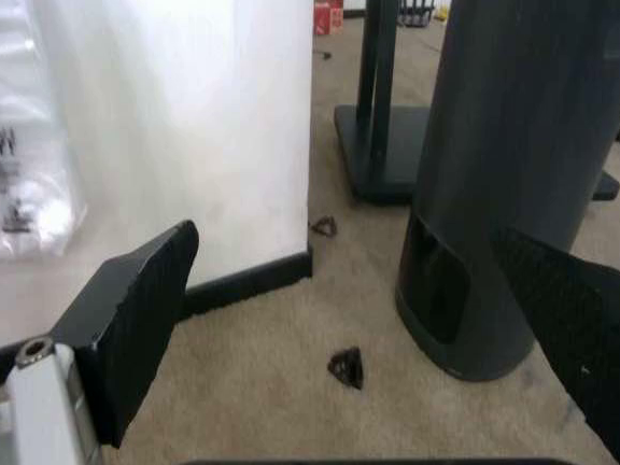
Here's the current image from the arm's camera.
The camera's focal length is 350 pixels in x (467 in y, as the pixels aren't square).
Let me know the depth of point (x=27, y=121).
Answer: 37.0 cm
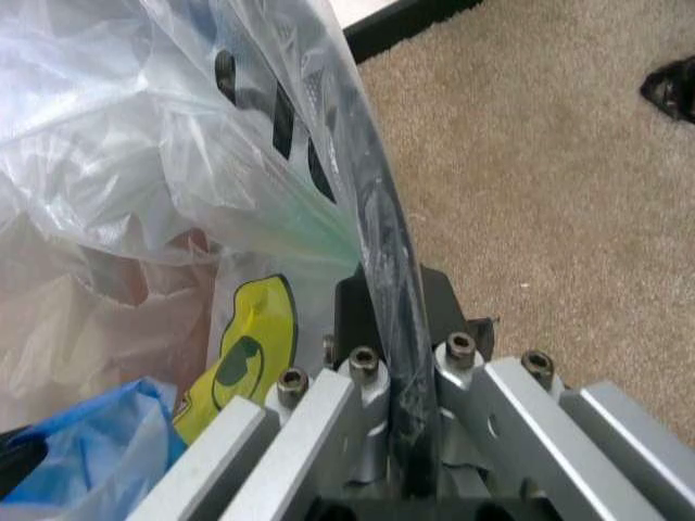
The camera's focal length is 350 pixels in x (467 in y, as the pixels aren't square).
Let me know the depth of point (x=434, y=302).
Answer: 10.9 cm
